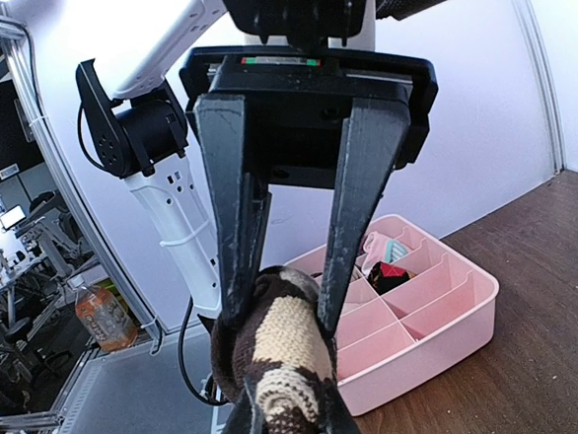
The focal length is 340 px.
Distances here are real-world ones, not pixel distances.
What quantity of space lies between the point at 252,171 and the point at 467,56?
2.109 ft

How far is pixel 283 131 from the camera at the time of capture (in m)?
0.139

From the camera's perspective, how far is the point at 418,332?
0.383 m

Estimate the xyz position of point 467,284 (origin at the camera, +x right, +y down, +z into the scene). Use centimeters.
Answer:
(22.4, 8.6, 37.6)

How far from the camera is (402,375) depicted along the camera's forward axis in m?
0.323

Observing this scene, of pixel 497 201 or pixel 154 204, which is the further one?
pixel 497 201

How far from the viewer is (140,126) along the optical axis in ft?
0.997

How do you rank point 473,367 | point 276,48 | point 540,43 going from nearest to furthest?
point 276,48
point 473,367
point 540,43

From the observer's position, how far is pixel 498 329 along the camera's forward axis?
35.6cm

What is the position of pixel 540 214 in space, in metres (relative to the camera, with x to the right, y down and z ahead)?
(0.472, -0.003, 0.508)

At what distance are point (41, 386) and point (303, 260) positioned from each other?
9.968 ft

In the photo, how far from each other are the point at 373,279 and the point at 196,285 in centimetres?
24.6

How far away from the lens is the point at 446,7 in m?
0.516

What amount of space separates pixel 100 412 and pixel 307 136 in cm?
64.7

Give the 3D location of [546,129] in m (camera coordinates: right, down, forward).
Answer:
(0.608, -0.203, 0.607)

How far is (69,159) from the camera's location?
1.793 ft

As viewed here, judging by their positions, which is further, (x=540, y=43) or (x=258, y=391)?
(x=540, y=43)

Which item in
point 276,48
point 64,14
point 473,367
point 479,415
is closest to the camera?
point 276,48

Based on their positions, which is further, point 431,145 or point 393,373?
point 431,145

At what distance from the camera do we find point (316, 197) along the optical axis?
2.043ft

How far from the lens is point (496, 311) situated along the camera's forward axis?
384 mm

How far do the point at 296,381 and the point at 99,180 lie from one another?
2.047 ft

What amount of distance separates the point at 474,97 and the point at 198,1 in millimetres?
594
